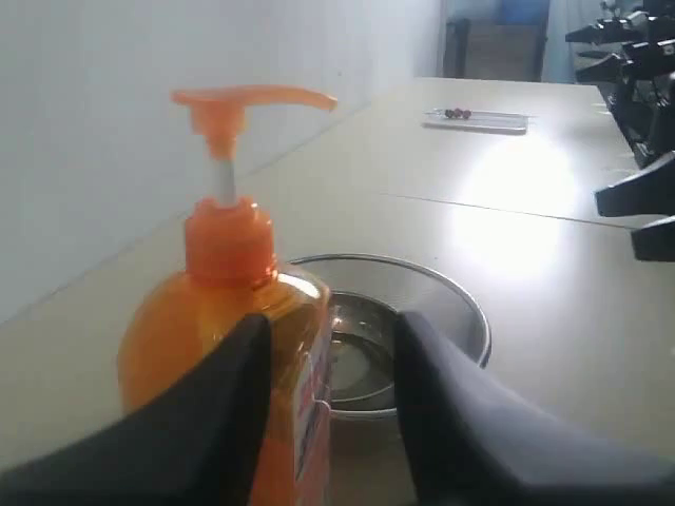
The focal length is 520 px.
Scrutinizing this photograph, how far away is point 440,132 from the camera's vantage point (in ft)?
4.129

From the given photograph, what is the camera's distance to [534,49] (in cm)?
316.1

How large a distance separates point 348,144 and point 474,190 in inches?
13.68

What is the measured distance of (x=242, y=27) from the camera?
2.856 feet

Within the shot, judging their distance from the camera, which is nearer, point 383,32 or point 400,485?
point 400,485

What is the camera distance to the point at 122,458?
67mm

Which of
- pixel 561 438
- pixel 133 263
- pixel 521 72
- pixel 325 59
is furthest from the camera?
pixel 521 72

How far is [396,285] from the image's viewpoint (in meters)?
0.495

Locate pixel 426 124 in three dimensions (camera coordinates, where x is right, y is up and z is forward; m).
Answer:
(0.233, 0.267, 1.325)

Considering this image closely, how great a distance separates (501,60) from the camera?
3255 mm

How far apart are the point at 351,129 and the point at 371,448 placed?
990 mm

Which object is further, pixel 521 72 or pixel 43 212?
pixel 521 72

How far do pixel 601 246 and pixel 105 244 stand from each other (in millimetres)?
647

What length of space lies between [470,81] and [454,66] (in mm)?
1181

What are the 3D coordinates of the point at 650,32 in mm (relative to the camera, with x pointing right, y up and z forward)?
(594, 373, 989)

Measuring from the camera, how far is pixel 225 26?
82.6cm

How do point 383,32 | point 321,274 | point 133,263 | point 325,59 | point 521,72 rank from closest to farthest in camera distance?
point 321,274 < point 133,263 < point 325,59 < point 383,32 < point 521,72

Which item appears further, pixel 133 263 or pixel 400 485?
pixel 133 263

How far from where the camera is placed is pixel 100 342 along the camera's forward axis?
0.508 metres

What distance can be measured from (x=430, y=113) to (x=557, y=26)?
191.9cm

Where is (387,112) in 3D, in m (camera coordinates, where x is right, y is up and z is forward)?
(0.147, 0.331, 1.465)

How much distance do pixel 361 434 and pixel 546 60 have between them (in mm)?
3148

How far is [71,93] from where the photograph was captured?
0.576 metres
